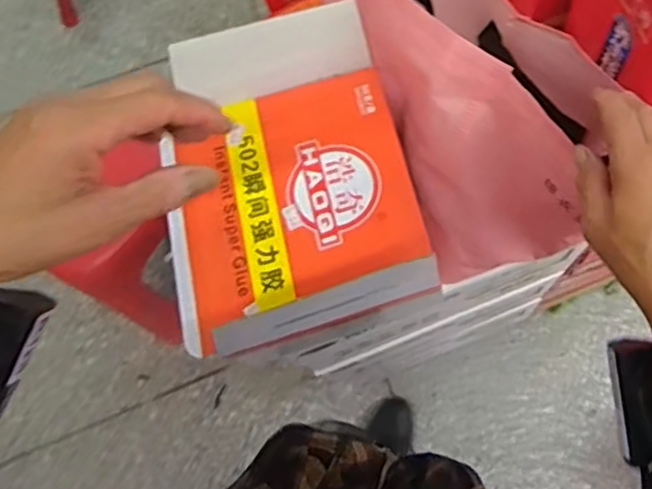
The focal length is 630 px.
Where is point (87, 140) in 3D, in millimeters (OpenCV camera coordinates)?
(-107, -51, 319)

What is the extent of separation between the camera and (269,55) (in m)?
0.572

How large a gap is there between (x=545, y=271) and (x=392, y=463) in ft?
0.955

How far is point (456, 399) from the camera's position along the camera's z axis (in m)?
1.362

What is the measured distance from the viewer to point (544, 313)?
1.324 m

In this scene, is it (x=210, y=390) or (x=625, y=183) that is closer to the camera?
(x=625, y=183)

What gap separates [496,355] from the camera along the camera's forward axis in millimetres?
1357

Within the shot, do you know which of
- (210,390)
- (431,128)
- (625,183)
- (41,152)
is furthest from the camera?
(210,390)

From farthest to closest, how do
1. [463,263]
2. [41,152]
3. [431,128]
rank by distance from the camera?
1. [463,263]
2. [431,128]
3. [41,152]

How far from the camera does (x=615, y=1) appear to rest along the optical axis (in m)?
0.467

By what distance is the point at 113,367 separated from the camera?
4.986ft

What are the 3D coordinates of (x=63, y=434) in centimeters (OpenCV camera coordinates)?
(-49.7, 35.7, 150.8)

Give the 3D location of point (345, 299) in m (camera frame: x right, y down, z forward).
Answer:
(0.019, 0.039, 0.512)

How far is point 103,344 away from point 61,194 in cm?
128.0

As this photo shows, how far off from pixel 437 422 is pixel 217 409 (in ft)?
1.465

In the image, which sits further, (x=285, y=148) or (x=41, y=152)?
(x=285, y=148)

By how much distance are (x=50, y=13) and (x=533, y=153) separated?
5.196 ft

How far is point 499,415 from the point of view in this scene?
133.0cm

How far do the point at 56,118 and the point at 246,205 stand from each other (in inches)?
10.93

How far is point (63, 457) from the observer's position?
1.488 m

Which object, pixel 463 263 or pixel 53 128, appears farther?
pixel 463 263

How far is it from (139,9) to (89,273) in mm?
926

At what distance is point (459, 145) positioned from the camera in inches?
21.26
